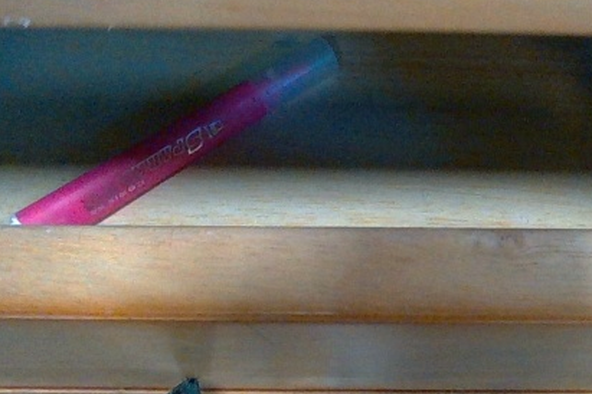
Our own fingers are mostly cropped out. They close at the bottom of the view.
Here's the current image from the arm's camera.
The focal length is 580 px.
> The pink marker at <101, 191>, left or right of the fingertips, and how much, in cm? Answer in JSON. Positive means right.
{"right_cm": -9.9}
